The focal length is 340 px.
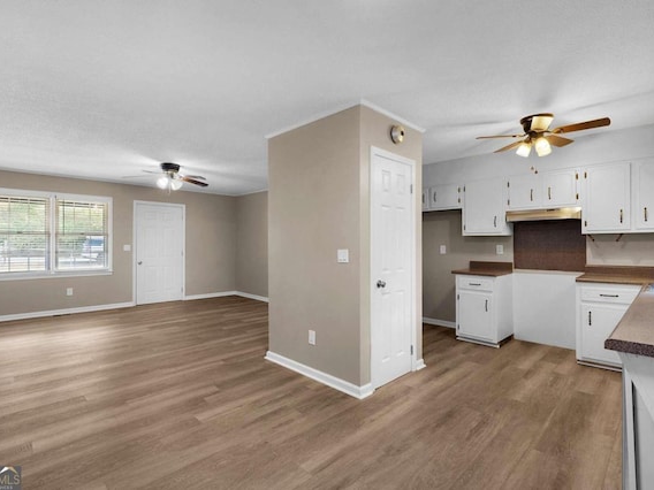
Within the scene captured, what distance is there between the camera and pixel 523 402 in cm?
282

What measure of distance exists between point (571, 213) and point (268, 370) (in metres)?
3.77

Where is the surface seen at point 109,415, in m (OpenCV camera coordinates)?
(-1.65, 1.30, 2.55)

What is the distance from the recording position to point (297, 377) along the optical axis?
130 inches

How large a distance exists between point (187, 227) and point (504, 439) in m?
7.15

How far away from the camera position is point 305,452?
214 centimetres

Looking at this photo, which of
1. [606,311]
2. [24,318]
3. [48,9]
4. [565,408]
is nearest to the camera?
[48,9]

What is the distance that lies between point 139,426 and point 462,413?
2.38 meters

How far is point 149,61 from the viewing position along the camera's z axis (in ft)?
7.46

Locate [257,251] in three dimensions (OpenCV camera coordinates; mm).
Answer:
(-1617, 146, 7828)

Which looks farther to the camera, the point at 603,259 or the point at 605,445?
the point at 603,259

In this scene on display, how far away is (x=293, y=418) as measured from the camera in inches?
101

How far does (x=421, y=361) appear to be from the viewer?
3608 millimetres

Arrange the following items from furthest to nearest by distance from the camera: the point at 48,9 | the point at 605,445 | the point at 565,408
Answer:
1. the point at 565,408
2. the point at 605,445
3. the point at 48,9

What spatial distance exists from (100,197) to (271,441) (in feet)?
20.1

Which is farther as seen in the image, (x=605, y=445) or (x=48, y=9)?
(x=605, y=445)

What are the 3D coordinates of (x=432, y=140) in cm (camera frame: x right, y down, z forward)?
(123, -123, 406)

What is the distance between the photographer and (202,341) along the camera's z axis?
4489mm

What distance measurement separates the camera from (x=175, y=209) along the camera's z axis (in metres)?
7.51

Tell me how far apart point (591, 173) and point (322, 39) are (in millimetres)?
3473

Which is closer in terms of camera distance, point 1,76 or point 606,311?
point 1,76

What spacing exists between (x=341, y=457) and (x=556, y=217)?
361 centimetres

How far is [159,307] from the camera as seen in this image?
677cm
